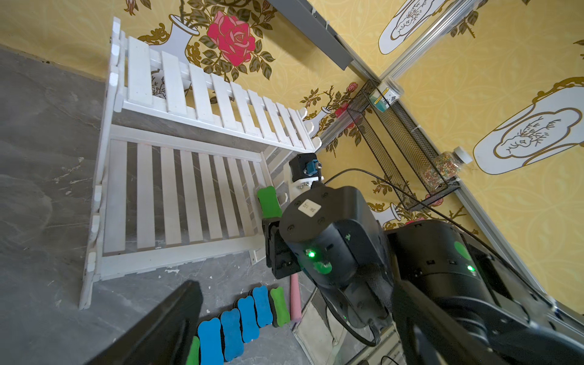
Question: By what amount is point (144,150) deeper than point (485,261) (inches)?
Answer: 6.1

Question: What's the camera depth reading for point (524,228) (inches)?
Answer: 20.2

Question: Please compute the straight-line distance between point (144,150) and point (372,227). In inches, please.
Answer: 14.0

